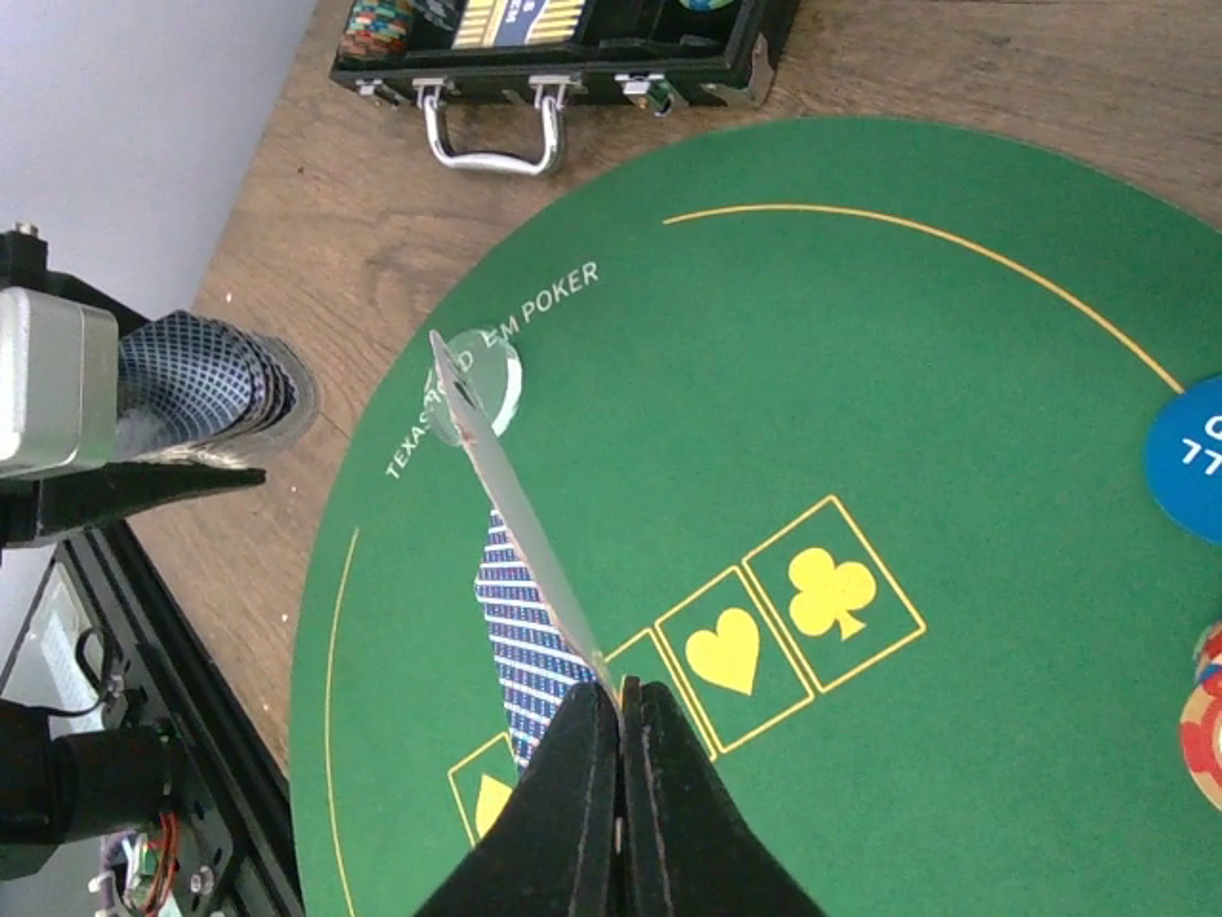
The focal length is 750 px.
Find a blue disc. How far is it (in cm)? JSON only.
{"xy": [1186, 438], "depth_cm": 20.7}
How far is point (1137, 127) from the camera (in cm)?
23.1
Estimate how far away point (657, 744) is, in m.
0.074
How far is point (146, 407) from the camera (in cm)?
23.5
